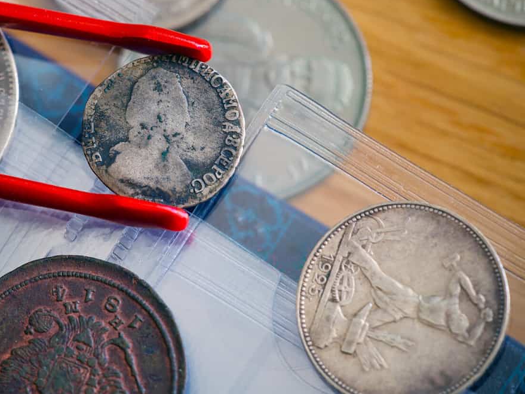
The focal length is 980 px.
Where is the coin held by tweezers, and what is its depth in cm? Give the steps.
Pixel: (163, 131)
Edges: (82, 128), (242, 133)
Apparent span = √((242 − 82)² + (133 − 128)²) = 160 px
Physical span ≈ 1.8 cm
Distance = focal length × physical span ÷ apparent span = 980 × 1.8 ÷ 160 = 11.0 cm
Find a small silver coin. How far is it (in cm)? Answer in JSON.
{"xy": [291, 54], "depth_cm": 14.4}
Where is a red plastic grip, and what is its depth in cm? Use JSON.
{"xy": [30, 191], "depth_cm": 11.1}
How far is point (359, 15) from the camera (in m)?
0.147
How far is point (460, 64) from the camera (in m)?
0.143
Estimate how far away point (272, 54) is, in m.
0.144
